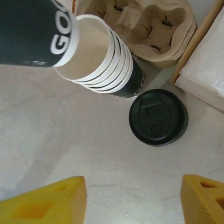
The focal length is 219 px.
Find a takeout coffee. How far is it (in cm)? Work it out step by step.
Pixel: (125, 78)
Opposite edges: (93, 91), (117, 34)
Span in pixels = sqrt((117 - 93)^2 + (91 - 34)^2) = 62 px
Actual span ≈ 8.8 cm
Depth = focal length * actual span / span in pixels = 219 * 8.8 / 62 = 31.1 cm
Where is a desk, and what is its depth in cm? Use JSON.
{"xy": [54, 143], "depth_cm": 48.6}
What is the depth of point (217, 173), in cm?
35.1
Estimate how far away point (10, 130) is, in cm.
54.6
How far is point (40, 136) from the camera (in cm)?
50.5
